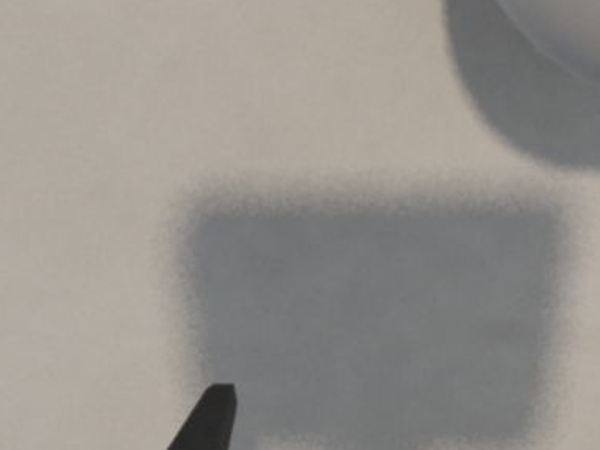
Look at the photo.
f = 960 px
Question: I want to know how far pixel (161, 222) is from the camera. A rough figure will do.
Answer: 5 inches

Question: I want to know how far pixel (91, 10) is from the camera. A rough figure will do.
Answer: 5 inches

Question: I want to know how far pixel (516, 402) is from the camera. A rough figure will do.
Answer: 6 inches

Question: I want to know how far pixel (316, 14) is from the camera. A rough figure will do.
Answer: 5 inches

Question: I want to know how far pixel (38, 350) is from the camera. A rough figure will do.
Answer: 6 inches

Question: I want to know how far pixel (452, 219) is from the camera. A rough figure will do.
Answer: 5 inches

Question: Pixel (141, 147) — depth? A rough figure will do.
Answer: 5 inches

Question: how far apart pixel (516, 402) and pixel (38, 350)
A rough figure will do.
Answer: 3 inches

